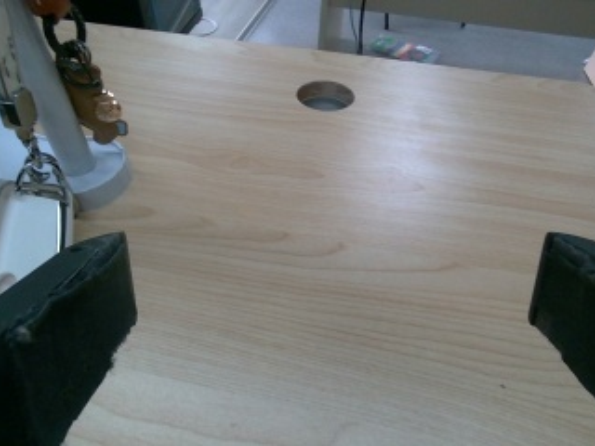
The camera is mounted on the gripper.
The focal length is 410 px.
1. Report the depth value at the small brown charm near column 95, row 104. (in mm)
Approximately 237 mm.
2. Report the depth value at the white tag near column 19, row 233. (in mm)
Approximately 204 mm.
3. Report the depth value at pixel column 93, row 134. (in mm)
Approximately 250 mm.
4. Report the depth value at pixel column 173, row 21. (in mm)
Approximately 1681 mm.
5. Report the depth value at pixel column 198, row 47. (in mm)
Approximately 401 mm.
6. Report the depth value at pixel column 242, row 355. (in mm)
Approximately 187 mm.
